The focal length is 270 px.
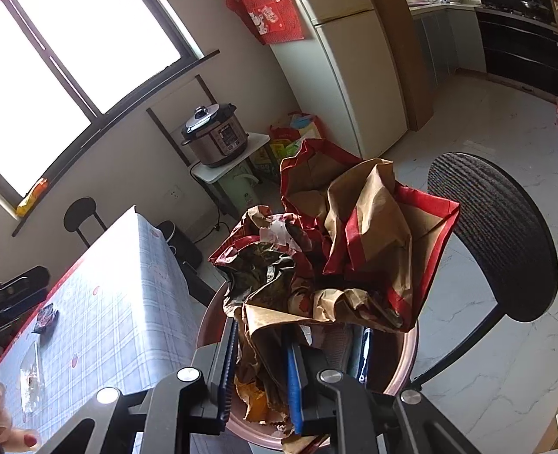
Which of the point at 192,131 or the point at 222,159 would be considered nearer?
the point at 192,131

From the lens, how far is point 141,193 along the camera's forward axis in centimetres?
141.0

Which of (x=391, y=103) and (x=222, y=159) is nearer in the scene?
(x=222, y=159)

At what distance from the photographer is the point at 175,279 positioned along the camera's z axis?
1.696 ft

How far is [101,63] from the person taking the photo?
1.08 metres

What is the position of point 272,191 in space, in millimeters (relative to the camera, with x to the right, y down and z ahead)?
(-42, -224, 1673)

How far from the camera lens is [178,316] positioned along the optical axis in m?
0.40

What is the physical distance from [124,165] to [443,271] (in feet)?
5.39

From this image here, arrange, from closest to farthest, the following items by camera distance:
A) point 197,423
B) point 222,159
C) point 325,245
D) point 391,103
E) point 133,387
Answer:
point 197,423, point 325,245, point 133,387, point 222,159, point 391,103

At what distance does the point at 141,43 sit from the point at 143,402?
1.79 meters

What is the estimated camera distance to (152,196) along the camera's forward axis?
1458 millimetres

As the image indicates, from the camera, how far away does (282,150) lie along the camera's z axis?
57.90 inches

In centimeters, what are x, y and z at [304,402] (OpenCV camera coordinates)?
(0.8, 5.1, 6.7)

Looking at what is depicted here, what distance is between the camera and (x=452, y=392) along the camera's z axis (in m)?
0.61

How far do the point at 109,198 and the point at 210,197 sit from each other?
2.108 feet

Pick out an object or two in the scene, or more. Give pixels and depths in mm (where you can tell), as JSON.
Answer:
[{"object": "crumpled brown-and-red paper bag", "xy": [355, 245], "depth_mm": 119}, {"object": "black round chair", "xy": [490, 237]}, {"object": "floor", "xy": [492, 409]}, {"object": "bin", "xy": [399, 371], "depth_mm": 197}, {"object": "clear plastic wrapper", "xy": [31, 371]}, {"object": "dark snack wrapper", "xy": [47, 315], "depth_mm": 455}]

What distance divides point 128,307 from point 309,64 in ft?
4.53

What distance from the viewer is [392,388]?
189 millimetres
